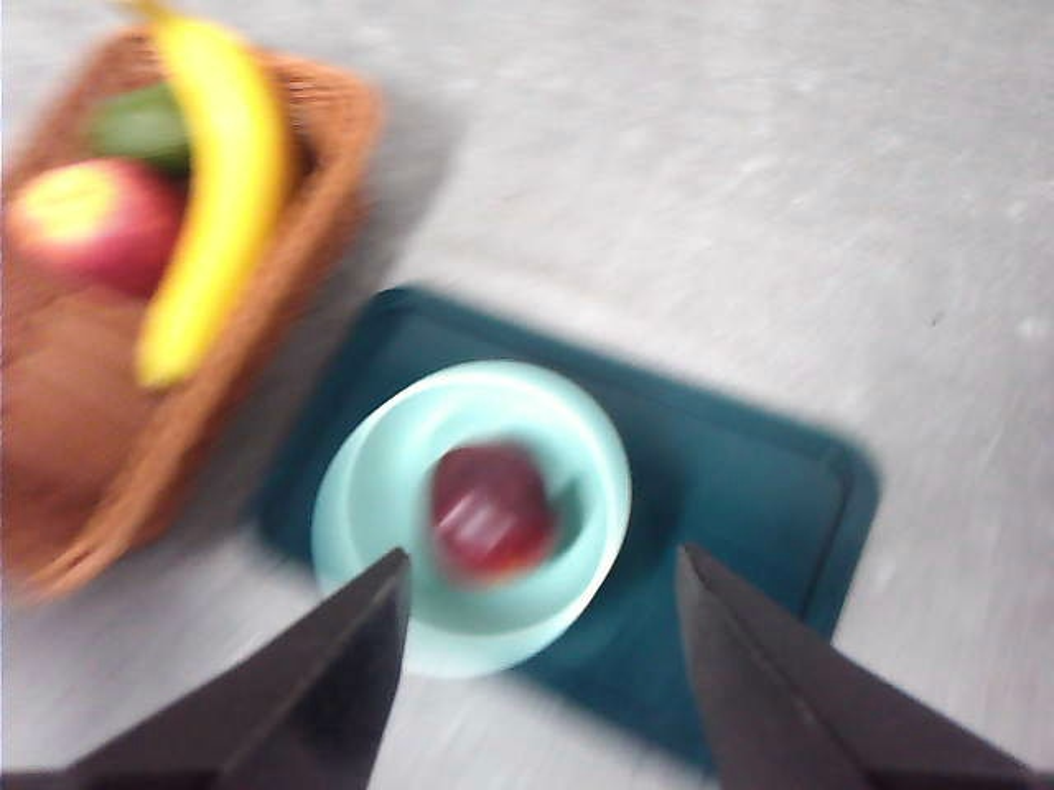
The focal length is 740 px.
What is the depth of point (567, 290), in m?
0.384
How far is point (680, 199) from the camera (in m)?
0.391
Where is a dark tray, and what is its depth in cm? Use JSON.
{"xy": [766, 489], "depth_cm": 32.8}
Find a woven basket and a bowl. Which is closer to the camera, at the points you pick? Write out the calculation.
Woven basket: at (104, 453), depth ≈ 38.7 cm
Bowl: at (466, 632), depth ≈ 28.7 cm
Depths: 28.7 < 38.7
Answer: bowl
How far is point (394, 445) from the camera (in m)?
0.324
